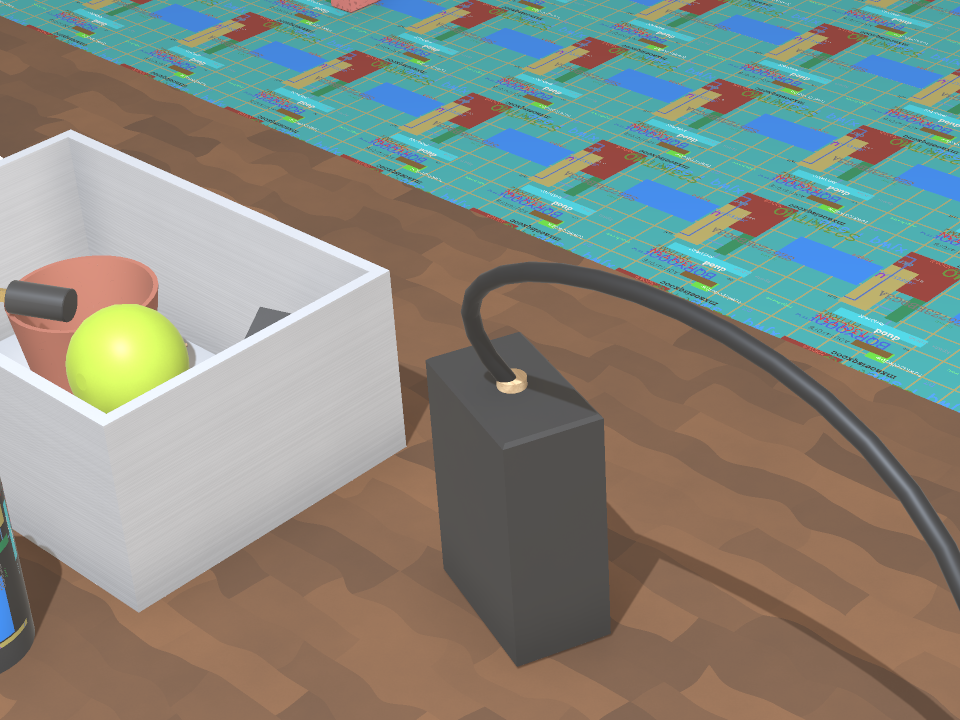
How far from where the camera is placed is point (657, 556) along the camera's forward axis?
109.6cm

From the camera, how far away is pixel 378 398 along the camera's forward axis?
1165 millimetres

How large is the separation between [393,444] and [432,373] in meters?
0.178

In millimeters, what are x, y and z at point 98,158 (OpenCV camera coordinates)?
(-243, -129, 1293)

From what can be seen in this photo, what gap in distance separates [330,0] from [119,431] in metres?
2.523

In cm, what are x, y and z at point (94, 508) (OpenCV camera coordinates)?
(-20.3, 7.8, 106.5)

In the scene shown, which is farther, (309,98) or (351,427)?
(309,98)

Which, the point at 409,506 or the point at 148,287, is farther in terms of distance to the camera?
the point at 148,287

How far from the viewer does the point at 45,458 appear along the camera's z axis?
3.548ft

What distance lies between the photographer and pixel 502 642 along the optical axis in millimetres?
1034

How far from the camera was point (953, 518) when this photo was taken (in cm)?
110.9

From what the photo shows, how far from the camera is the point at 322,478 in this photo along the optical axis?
115.3 cm

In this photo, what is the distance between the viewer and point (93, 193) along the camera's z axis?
131.6cm

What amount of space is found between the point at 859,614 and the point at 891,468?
0.306 meters

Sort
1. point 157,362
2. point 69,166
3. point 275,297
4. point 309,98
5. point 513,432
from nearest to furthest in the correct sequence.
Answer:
point 513,432, point 157,362, point 275,297, point 69,166, point 309,98

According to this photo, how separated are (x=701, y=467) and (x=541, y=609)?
19.0 centimetres

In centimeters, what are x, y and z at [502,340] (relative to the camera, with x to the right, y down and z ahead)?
(1.1, -1.0, 103.2)

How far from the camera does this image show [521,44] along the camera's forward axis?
10.681ft

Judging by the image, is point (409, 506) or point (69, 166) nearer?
point (409, 506)

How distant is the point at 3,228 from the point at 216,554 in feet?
1.019

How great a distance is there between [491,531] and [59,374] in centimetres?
32.5

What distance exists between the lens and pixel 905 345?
2.426 metres

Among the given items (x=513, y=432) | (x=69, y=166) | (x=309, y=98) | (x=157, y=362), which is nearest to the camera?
(x=513, y=432)
